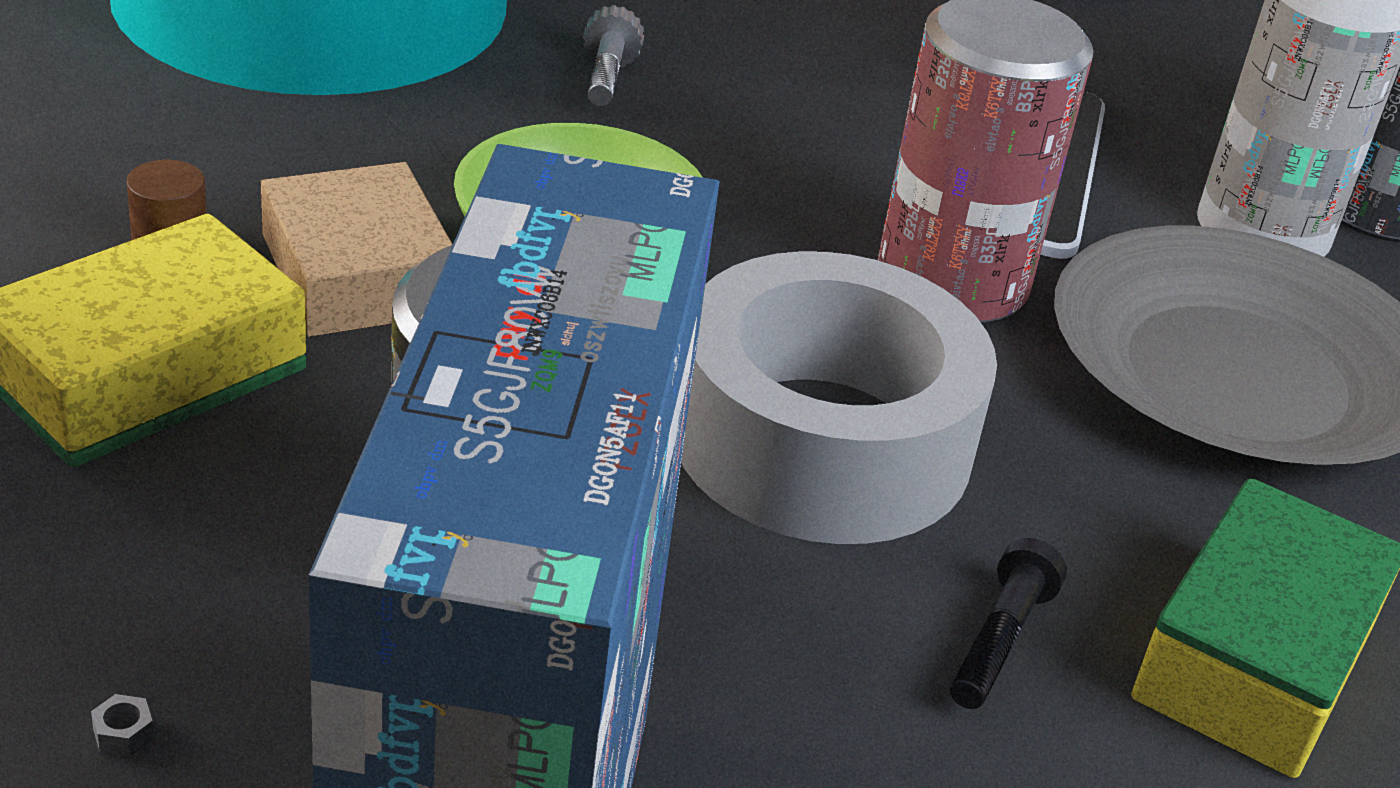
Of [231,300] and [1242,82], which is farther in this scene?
[1242,82]

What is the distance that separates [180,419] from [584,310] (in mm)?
307

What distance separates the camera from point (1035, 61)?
721 millimetres

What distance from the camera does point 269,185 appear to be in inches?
30.25

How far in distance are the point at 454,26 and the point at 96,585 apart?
0.372 m

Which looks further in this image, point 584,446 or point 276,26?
point 276,26

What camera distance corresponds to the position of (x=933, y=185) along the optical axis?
757 millimetres

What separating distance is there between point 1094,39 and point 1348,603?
0.469 m

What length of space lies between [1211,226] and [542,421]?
21.60 inches

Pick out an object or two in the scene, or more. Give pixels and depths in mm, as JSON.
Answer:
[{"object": "sponge", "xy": [146, 337], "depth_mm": 667}, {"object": "box", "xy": [518, 493], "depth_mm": 378}]

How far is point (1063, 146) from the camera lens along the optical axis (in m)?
0.752

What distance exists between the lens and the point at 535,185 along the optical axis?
46.7 cm

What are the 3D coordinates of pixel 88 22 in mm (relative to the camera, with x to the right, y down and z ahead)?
(-292, -178, 911)

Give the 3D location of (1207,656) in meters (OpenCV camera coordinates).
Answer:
(0.162, 0.084, 0.607)

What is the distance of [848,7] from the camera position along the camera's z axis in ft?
3.325

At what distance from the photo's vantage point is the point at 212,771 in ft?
1.863

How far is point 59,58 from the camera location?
882 mm

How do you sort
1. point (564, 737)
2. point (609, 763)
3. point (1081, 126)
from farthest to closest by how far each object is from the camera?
1. point (1081, 126)
2. point (609, 763)
3. point (564, 737)
